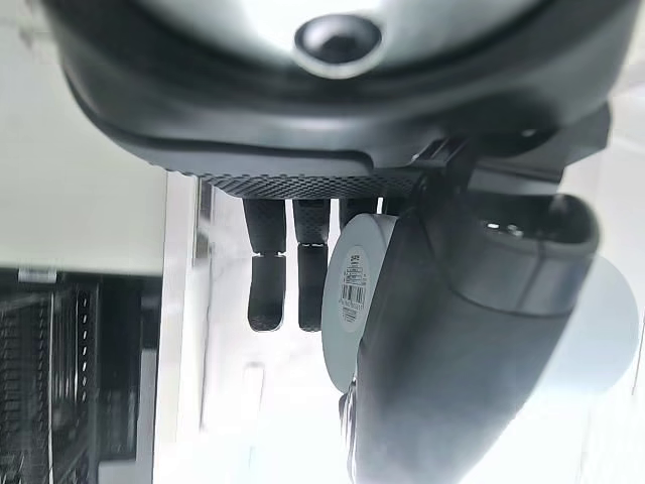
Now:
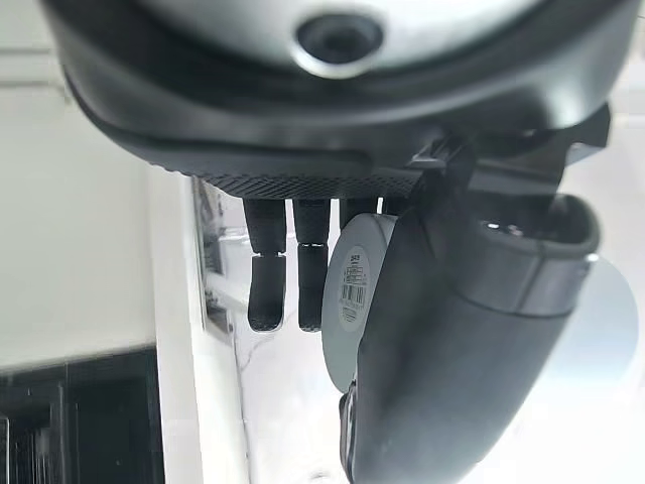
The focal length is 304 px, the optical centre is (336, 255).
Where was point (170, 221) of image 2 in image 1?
[174, 173]
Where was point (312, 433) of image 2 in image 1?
hidden
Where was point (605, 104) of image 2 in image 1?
on the gripper
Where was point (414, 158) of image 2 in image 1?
on the gripper
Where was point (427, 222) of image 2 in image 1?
on the gripper
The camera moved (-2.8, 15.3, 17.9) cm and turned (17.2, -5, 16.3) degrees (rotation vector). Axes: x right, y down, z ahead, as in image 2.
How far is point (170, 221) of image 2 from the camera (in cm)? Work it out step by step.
Match in image 1: (174, 173)
Lens distortion: small
Without the rotation = (174, 173) rotated by (-17.2, 5, -16.3) degrees = (205, 309)
Shift in y = 309 - 221 = 88 px
Pixels from centre = 309 - 255 = 54 px
Depth = (focal length * move down - pixels from centre * move ahead) / shift = (304 * 15.3 - 54 * 17.9) / 88 = (4651.2 - 966.6) / 88 = 3684.6 / 88 = 41.9 cm
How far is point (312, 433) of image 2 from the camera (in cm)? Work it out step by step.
Match in image 1: hidden, so can't triangulate
Depth ≈ 84.8 cm
